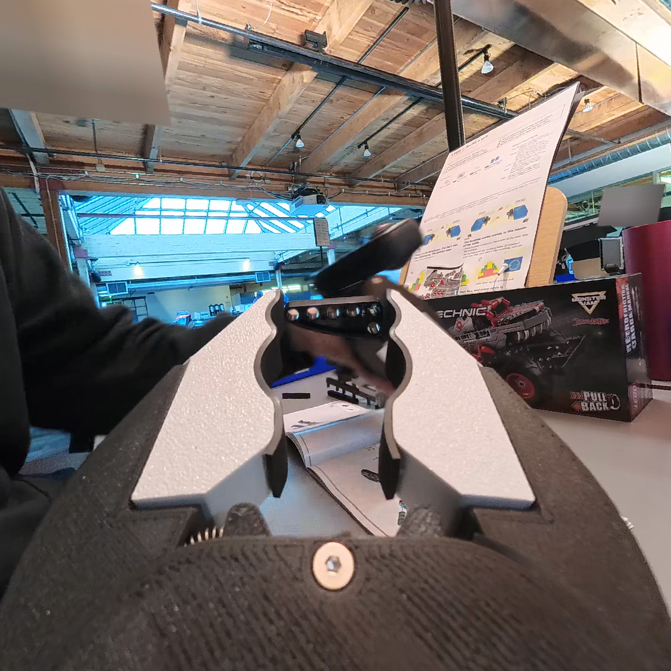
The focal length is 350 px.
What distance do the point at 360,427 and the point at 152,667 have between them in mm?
330

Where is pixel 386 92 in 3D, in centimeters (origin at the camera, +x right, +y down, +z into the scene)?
(63.4, -299.9, 416.4)

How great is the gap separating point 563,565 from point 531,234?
1.914 feet

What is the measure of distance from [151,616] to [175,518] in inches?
0.60

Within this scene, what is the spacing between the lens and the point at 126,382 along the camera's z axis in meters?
0.355

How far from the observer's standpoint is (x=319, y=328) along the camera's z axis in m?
0.139

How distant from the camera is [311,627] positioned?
1.78 inches

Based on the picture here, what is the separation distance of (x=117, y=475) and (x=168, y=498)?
1.2 cm

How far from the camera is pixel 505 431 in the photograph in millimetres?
75

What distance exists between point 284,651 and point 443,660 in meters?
0.019

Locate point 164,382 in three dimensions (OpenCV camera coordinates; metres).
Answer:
(-0.042, 0.011, 0.087)

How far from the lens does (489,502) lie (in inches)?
2.50

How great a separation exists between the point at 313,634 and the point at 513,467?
46mm

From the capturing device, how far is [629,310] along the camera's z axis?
0.344 meters

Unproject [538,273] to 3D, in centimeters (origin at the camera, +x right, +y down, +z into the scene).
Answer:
(29.7, -9.3, 50.6)

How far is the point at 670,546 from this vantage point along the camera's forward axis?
0.617 ft

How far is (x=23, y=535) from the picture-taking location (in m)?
0.246

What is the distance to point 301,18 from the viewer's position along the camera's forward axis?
9.796 feet
